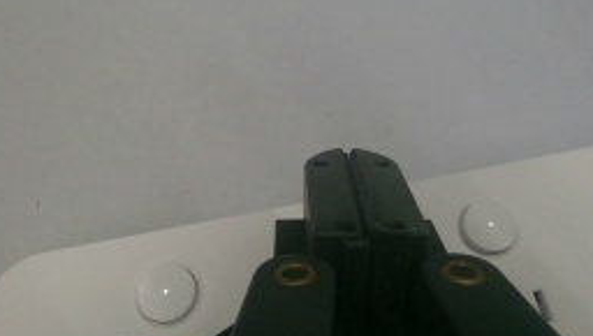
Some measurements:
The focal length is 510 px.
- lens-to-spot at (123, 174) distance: 0.172 metres
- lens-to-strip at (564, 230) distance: 0.134 metres
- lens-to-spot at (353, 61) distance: 0.194 metres
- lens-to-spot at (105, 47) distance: 0.193 metres
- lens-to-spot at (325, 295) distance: 0.065 metres
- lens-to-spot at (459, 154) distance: 0.178 metres
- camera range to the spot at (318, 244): 0.076 metres
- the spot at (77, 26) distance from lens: 0.197 metres
